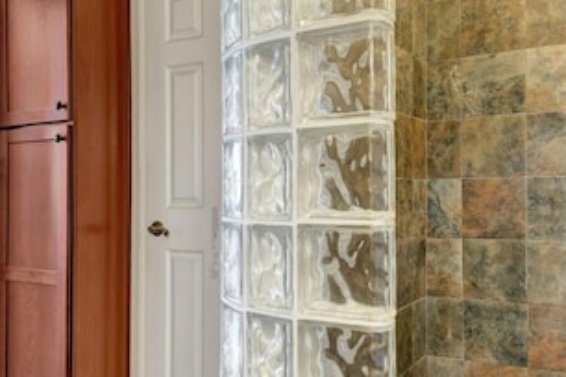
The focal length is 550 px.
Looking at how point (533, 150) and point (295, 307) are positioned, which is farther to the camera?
point (533, 150)

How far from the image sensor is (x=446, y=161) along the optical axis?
275cm

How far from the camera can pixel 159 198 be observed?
8.47ft

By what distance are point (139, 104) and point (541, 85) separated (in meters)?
1.87

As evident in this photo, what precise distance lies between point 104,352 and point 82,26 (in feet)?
4.77

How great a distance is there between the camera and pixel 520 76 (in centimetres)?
257

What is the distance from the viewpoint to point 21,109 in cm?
257

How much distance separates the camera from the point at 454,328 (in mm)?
2723

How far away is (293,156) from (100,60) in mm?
1621

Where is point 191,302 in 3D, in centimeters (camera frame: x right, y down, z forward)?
(-40, 51, 248)

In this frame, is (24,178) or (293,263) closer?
(293,263)

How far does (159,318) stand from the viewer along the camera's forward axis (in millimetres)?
2564

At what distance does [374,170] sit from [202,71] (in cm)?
147

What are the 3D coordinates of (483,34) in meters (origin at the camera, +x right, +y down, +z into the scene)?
(0.98, -0.75, 2.66)

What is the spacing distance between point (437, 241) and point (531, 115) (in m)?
0.75

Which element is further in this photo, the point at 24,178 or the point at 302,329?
the point at 24,178

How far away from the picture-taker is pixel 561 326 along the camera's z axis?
2.47m

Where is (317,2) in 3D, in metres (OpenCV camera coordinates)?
(0.08, -0.42, 1.26)

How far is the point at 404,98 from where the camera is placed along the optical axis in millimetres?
2494

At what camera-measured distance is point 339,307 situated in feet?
4.03

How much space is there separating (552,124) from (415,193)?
2.27 ft
